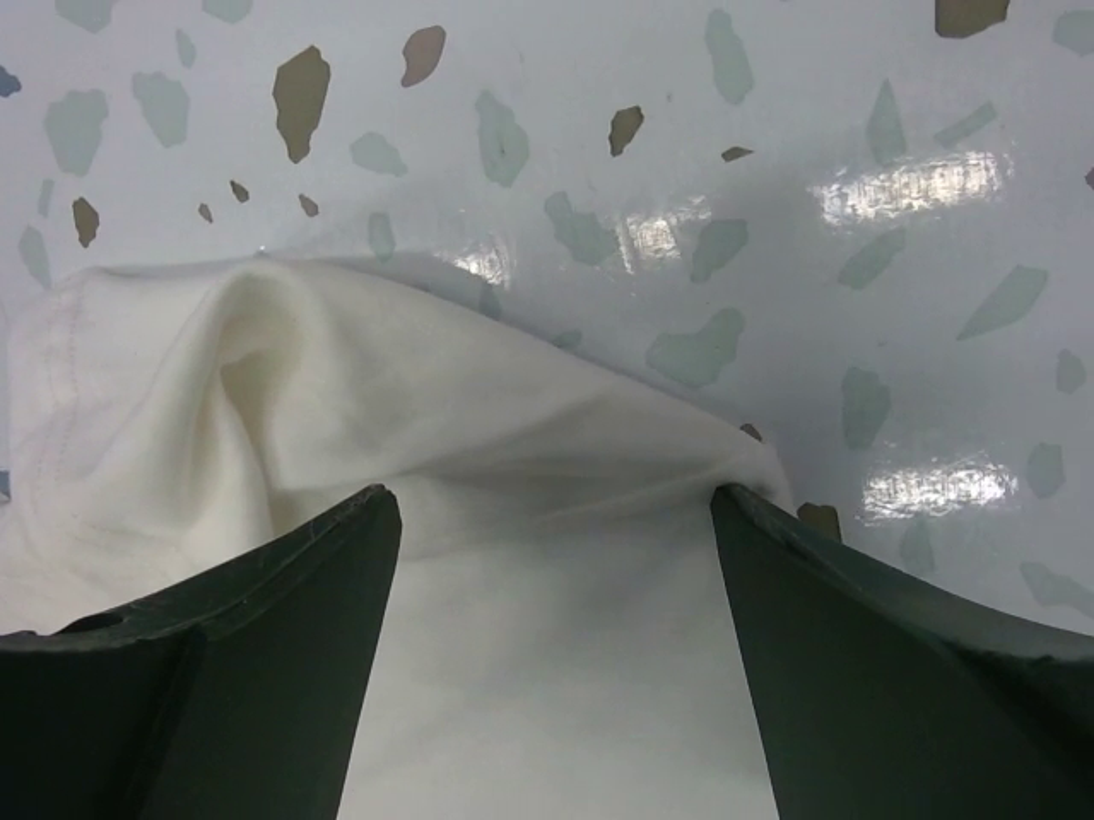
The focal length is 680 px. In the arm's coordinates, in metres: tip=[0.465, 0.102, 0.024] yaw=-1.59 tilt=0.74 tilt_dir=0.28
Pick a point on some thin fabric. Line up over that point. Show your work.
Thin fabric: pixel (199, 409)
Where the gripper would land: (563, 491)
Offset right in the image: about -0.090 m
Offset up in the image: about 0.017 m
Image right, in the arm's axes = (cos(yaw), sin(yaw)) = (cos(-1.59), sin(-1.59)) = (-0.019, -1.000)
Image up, in the arm's axes = (-sin(yaw), cos(yaw)) = (1.000, -0.019)
Move = offset right * image right + offset up * image up = -0.090 * (-0.019, -1.000) + 0.017 * (1.000, -0.019) = (0.019, 0.090) m
New position = tip + move = (0.465, 0.102) + (0.019, 0.090) = (0.484, 0.192) m
Length of the move = sqrt(0.019^2 + 0.090^2) = 0.092 m
Lined up to begin with (within 0.02 m)? 0.092 >= 0.02, so no
